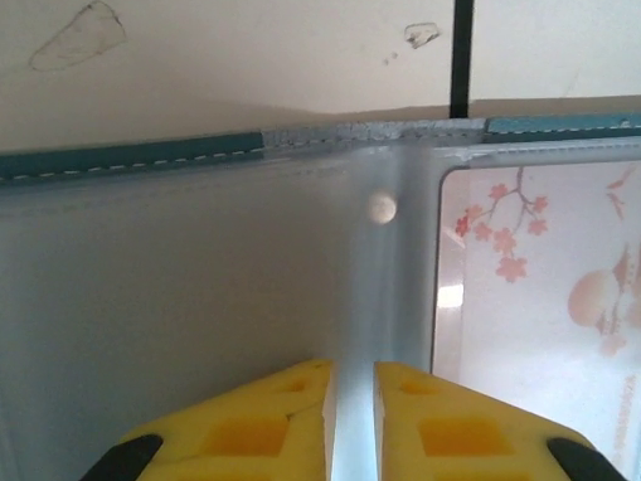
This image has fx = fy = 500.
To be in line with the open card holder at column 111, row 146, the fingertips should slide 4.1 cm left.
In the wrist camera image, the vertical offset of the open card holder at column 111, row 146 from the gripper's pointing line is 4.4 cm up.
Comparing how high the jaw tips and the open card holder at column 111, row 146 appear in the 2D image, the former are lower.
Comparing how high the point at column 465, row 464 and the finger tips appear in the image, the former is lower.
